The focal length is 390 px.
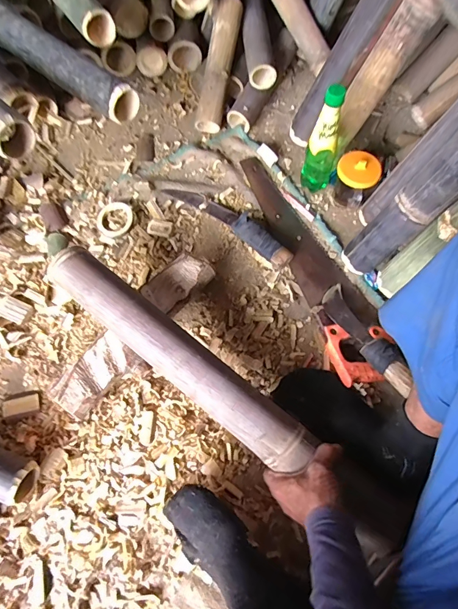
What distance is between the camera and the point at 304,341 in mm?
680

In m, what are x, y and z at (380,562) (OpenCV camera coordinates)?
(0.195, 0.332, 0.502)

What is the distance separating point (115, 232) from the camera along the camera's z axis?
0.746m

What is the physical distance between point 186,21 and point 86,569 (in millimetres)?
1044

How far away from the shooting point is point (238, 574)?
48.3cm

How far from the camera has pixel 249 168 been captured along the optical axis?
2.629 feet

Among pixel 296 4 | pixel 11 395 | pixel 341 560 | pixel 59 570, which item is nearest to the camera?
pixel 341 560

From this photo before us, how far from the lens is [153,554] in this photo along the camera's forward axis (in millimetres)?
558

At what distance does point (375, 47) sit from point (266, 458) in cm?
67.2

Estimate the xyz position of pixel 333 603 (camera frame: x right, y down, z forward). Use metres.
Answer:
(0.093, 0.265, 0.346)

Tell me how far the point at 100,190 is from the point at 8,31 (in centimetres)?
29.2

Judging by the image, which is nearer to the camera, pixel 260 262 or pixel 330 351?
pixel 330 351

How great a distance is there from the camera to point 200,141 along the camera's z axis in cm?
83.9

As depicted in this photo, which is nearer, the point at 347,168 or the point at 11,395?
the point at 11,395

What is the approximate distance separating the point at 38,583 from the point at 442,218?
30.68 inches

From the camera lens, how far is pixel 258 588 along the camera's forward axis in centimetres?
47.2

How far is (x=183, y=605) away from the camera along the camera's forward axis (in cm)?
53.6

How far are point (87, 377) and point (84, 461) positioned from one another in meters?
0.131

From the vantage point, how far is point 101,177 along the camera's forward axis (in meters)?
0.804

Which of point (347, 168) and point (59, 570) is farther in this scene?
point (347, 168)

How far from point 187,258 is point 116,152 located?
0.336m

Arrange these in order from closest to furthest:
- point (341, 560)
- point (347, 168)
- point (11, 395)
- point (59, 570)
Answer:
point (341, 560), point (59, 570), point (11, 395), point (347, 168)

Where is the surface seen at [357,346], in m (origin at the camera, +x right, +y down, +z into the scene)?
(0.215, 0.071, 0.649)
